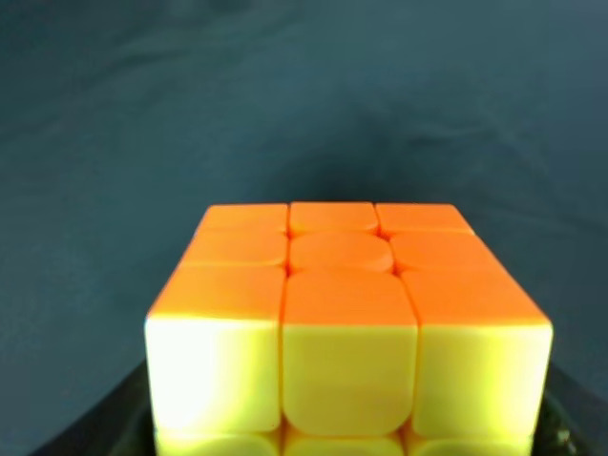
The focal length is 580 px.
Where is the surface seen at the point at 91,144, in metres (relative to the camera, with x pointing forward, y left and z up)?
(0.285, 0.104, 0.041)

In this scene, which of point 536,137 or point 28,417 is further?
point 536,137

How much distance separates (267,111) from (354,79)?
0.060 meters

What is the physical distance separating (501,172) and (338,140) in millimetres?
112

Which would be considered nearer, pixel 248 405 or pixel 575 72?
pixel 248 405

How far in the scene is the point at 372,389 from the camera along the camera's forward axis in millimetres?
76

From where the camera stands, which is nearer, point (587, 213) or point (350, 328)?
point (350, 328)

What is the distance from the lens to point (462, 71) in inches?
14.49

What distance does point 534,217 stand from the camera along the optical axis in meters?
0.371

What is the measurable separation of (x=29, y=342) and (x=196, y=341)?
0.212m

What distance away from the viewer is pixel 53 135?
278 millimetres

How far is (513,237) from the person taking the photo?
0.363 meters

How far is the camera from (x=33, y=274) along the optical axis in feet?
0.867

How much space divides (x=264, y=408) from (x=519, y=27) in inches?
14.86

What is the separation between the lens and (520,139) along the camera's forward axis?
37.6 centimetres

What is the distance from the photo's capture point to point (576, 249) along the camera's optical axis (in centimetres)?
37.7

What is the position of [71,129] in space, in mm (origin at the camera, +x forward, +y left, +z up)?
(281, 111, 47)
